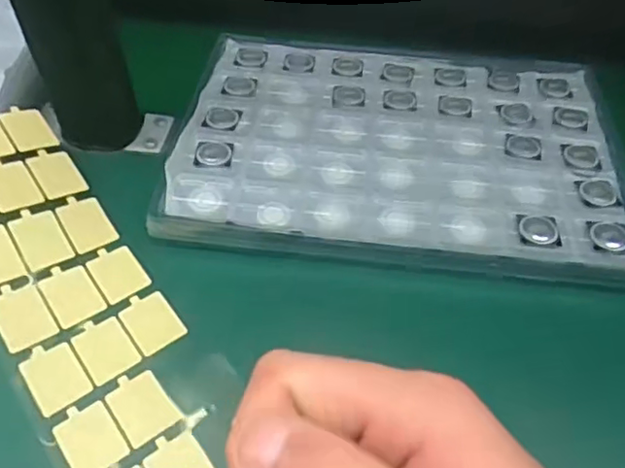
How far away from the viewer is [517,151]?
438 mm

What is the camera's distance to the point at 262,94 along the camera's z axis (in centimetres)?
47.4

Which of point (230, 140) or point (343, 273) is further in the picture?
point (230, 140)

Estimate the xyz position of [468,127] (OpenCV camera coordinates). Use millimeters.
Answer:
(118, -80, 454)

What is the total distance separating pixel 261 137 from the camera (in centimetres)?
43.6

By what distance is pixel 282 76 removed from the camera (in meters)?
0.49

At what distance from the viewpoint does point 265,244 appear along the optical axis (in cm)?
38.3

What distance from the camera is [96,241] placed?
1.243 ft

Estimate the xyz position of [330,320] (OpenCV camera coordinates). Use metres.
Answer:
(0.012, 0.056, 0.388)

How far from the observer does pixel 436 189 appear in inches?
16.12

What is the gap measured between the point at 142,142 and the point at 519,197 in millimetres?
267

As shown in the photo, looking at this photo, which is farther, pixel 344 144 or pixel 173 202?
pixel 344 144

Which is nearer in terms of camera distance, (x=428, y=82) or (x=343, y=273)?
(x=343, y=273)

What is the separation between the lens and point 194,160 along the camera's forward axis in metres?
0.42

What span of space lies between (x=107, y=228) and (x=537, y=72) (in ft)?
1.21

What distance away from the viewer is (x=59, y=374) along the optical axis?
1.078 feet

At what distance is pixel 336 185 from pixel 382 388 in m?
0.27

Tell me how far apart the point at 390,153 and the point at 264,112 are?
102mm

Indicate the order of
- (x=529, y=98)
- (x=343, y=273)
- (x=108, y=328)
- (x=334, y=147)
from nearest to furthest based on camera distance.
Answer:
(x=108, y=328)
(x=343, y=273)
(x=334, y=147)
(x=529, y=98)

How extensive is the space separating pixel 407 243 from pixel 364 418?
24.0 cm

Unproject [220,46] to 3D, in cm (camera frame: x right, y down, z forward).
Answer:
(-7.8, -15.9, 51.1)

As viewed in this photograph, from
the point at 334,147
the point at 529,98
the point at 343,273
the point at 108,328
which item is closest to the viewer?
the point at 108,328

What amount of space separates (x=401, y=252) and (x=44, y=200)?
0.23 metres
